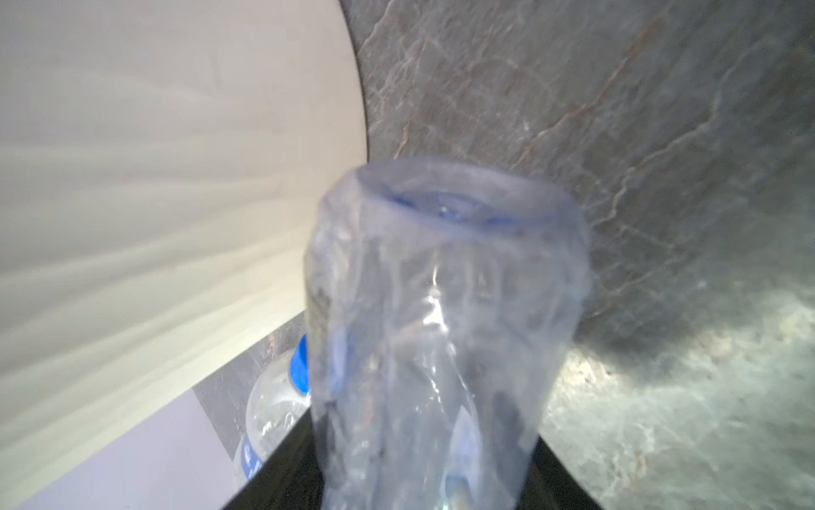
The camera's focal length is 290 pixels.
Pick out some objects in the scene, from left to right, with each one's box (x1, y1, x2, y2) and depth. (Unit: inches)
white lampshade: [0, 0, 366, 508], 2.6 in
plastic bottle: [233, 335, 311, 485], 6.2 in

